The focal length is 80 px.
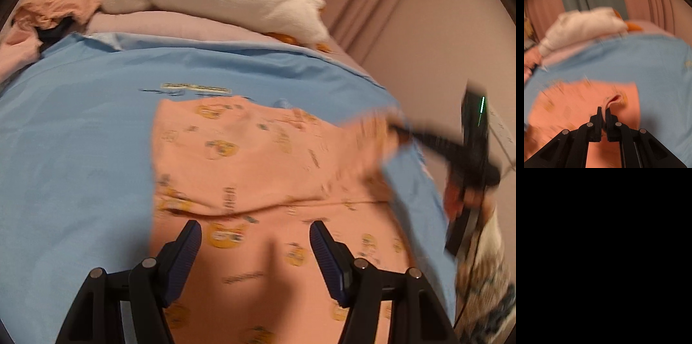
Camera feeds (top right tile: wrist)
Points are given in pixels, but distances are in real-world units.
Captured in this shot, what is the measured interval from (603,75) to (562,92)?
0.160 meters

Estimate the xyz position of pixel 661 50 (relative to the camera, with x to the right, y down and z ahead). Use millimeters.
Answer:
(220, -138, 248)

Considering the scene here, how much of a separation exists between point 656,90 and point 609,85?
0.440 feet

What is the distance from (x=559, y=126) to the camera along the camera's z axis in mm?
157

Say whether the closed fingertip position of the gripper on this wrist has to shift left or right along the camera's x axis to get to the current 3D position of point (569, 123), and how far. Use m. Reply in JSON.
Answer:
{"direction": "left", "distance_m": 0.089}

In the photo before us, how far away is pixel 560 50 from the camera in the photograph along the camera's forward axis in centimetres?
39.6

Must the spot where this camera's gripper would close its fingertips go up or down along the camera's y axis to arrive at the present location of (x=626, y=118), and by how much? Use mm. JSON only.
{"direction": "down", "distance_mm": 28}

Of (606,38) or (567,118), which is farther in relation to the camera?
(606,38)

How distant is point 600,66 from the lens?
29.2 centimetres

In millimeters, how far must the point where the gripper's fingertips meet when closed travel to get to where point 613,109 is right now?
40

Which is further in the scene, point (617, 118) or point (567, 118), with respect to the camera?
point (567, 118)

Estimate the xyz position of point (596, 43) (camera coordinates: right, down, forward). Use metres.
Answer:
(-0.047, -0.174, 0.307)

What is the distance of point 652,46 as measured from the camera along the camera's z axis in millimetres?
261

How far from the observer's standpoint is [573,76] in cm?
29.7

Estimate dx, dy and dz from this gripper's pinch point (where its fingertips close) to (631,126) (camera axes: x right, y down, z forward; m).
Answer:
(0.053, 0.039, 0.007)

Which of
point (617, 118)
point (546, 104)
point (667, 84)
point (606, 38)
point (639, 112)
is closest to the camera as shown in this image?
point (617, 118)

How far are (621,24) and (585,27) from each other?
18.3cm

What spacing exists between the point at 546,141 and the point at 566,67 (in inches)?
12.66

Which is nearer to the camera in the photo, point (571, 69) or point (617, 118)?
point (617, 118)

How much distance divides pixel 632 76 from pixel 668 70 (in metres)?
0.144

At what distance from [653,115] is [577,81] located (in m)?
0.262

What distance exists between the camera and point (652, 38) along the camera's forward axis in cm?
27.8

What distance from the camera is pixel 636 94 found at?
185 millimetres

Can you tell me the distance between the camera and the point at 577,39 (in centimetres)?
34.1

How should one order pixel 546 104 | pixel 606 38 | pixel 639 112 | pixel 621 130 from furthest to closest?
pixel 606 38, pixel 546 104, pixel 639 112, pixel 621 130

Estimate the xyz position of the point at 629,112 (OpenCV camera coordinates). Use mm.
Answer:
(46, 60, 155)

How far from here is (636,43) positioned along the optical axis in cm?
27.7
